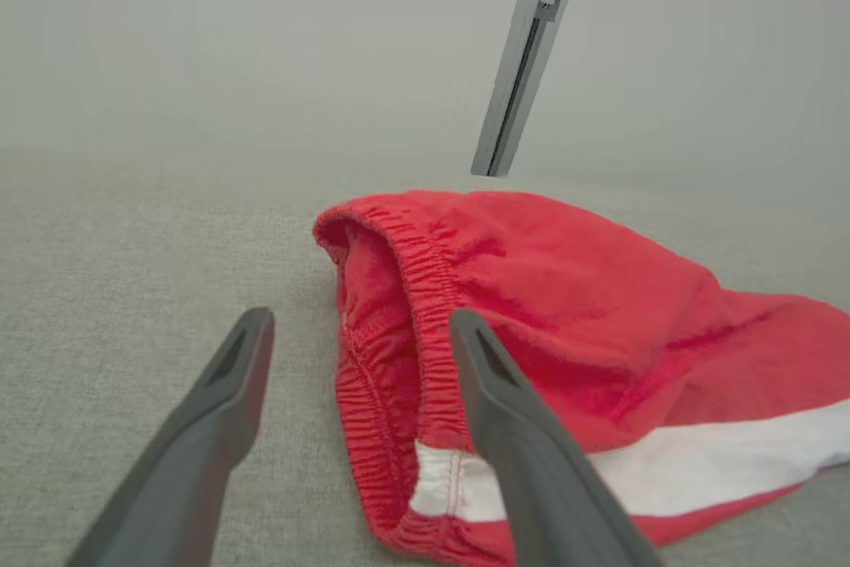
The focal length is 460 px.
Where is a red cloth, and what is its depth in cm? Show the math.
Location: (717, 388)
Edge pixels: (623, 227), (666, 541)
Span in pixels = sqrt((666 - 623)**2 + (541 - 227)**2) = 317 px
Actual span ~ 14.2 cm
Distance = focal length * actual span / span in pixels = 460 * 14.2 / 317 = 20.6 cm
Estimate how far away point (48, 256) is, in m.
0.26
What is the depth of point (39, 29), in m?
0.58
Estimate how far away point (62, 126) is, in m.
0.66
